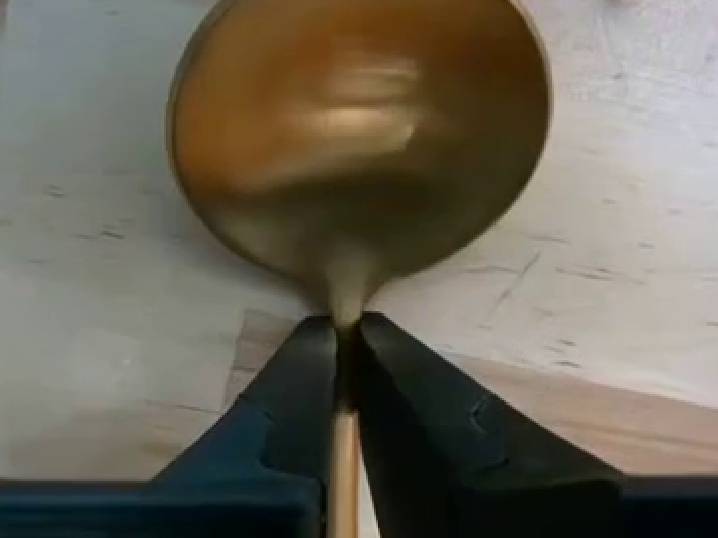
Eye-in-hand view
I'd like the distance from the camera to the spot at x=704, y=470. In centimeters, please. about 12.3 centimeters
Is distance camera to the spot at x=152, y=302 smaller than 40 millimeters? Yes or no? no
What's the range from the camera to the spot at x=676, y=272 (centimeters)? about 11.0 centimeters
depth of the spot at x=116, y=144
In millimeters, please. about 92 millimeters
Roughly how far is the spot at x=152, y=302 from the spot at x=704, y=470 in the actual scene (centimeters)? about 9.9 centimeters
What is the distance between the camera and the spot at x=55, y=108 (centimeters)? about 9.0 centimeters
